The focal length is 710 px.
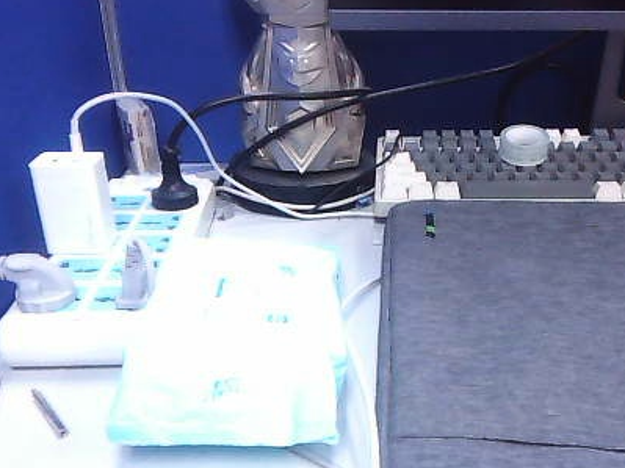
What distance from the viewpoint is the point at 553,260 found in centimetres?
51.6

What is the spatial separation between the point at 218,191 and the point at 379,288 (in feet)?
0.712

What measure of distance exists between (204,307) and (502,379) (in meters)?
0.175

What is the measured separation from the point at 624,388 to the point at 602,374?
1.4cm

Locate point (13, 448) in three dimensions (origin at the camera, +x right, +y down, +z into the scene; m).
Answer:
(-0.160, 0.116, 0.389)

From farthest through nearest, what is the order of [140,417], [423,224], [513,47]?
1. [513,47]
2. [423,224]
3. [140,417]

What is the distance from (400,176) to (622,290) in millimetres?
244

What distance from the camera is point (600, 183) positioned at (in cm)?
61.8

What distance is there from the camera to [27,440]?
394 millimetres

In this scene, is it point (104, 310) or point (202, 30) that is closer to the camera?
point (104, 310)

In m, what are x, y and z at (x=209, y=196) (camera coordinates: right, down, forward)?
(-0.091, -0.033, 0.641)

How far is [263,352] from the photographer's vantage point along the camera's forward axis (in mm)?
374

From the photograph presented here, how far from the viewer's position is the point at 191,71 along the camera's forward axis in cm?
76.8

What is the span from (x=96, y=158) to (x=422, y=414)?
11.73 inches

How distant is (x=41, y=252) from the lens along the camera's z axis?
590mm

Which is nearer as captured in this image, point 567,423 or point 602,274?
point 567,423

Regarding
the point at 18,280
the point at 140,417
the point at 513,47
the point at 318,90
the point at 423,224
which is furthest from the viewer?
the point at 513,47

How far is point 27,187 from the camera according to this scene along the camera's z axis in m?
0.569

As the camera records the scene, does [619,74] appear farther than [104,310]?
Yes

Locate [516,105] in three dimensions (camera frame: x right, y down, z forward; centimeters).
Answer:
(21.9, -13.8, 76.0)

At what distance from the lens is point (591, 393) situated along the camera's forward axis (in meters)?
0.374

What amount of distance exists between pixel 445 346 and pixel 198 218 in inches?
10.22

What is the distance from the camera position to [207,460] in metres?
0.374
